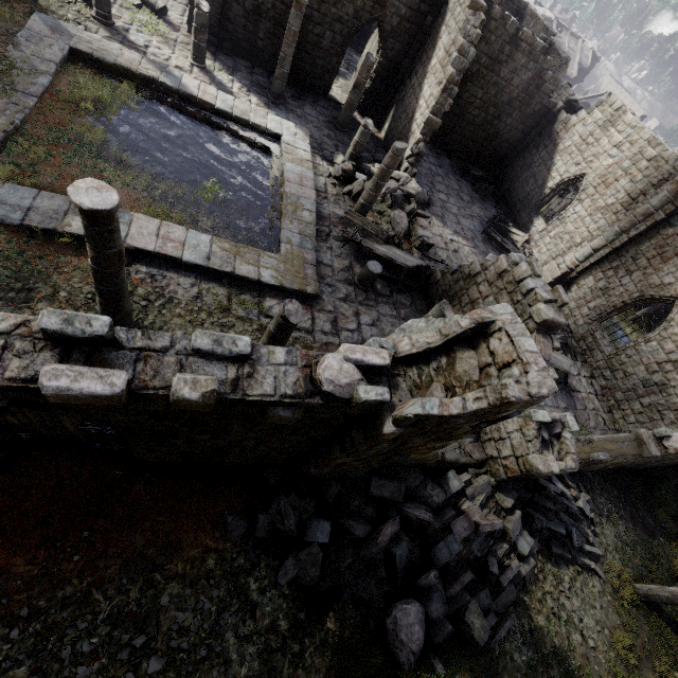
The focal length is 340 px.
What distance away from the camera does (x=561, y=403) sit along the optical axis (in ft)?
45.8

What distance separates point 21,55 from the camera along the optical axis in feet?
34.0

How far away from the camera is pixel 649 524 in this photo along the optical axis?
41.2 ft

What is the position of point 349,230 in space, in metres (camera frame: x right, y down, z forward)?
(0.37, -4.01, 12.52)

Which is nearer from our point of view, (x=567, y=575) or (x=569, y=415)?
(x=569, y=415)

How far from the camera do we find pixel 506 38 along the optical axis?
17.2 m

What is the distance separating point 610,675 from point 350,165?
18074 millimetres

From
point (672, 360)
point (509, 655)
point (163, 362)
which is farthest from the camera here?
point (672, 360)

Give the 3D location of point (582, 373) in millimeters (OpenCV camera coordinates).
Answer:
(11335, 1605, 15805)

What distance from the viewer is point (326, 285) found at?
37.9ft

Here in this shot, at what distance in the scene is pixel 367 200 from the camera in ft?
43.1

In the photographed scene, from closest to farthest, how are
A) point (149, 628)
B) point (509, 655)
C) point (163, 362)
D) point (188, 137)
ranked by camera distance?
point (163, 362) → point (149, 628) → point (509, 655) → point (188, 137)

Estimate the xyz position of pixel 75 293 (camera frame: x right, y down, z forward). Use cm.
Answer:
(-597, -102, 768)

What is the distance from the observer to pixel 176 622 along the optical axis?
18.0 feet

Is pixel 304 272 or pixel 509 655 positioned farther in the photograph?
pixel 304 272

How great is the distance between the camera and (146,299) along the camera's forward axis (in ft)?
27.5

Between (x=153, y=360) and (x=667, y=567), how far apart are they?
1739cm

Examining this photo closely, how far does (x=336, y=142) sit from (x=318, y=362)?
16.1m

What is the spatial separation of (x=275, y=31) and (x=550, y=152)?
54.3ft

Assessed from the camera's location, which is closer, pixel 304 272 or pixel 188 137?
pixel 304 272

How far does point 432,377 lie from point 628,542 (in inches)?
501

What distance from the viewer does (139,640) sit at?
517 centimetres

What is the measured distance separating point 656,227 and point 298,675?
20314 mm
